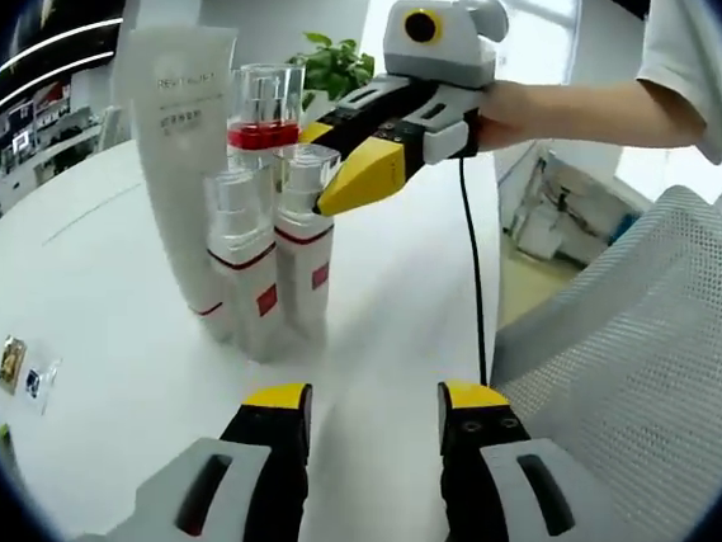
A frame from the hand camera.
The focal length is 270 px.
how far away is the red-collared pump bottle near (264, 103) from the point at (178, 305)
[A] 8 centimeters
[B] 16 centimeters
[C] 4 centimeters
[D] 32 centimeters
[B] 16 centimeters
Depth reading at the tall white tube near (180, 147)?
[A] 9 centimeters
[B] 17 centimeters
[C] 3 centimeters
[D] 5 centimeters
[A] 9 centimeters
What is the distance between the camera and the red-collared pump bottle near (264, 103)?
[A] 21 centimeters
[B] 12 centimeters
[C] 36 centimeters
[B] 12 centimeters
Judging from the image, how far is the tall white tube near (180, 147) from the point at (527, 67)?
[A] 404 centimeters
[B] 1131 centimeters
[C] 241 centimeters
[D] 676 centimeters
[C] 241 centimeters
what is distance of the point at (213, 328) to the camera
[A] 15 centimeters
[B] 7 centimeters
[A] 15 centimeters
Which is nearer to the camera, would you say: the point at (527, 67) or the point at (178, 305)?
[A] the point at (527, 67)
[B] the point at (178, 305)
[B] the point at (178, 305)
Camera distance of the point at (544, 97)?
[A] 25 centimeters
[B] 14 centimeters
[B] 14 centimeters
